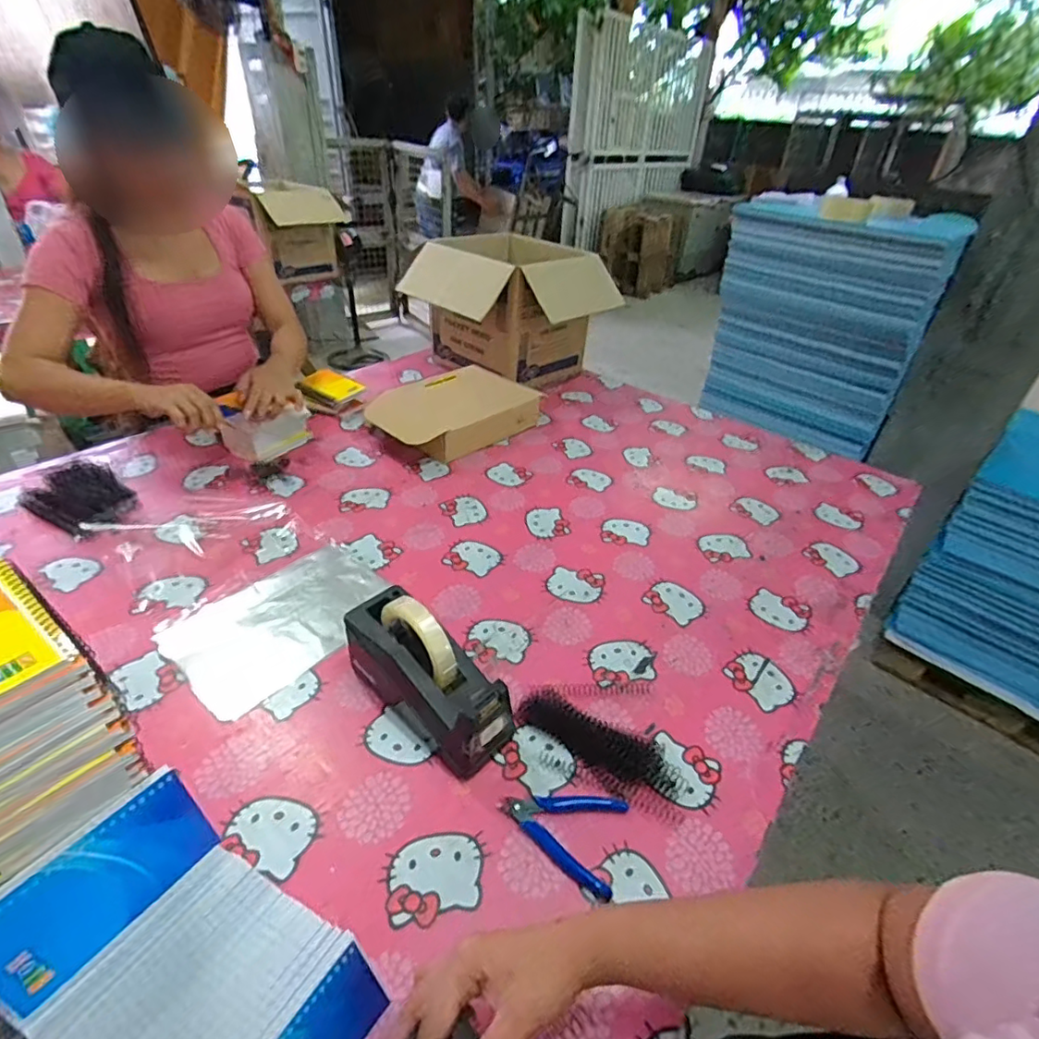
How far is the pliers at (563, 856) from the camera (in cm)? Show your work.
Opposite edges: (500, 809), (628, 809)
Actual size parallel to the image plane ≈ 12.2 cm
Size in the image = 628 - 500 = 128 px
Focal length ≈ 550 px
Distance = focal length × actual size / size in the image = 550 × 12.2 / 128 = 52.4 cm
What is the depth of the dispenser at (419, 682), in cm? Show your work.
Opposite edges: (354, 607), (498, 752)
Actual size parallel to the image plane ≈ 21.9 cm
Size in the image = √((498 - 354)² + (752 - 607)²) = 204 px
Distance = focal length × actual size / size in the image = 550 × 21.9 / 204 = 59.0 cm
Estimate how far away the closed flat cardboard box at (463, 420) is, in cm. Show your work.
Opposite edges: (386, 435), (536, 390)
Actual size parallel to the image plane ≈ 32.6 cm
Size in the image = √((536 - 386)² + (435 - 390)²) = 157 px
Distance = focal length × actual size / size in the image = 550 × 32.6 / 157 = 114.2 cm
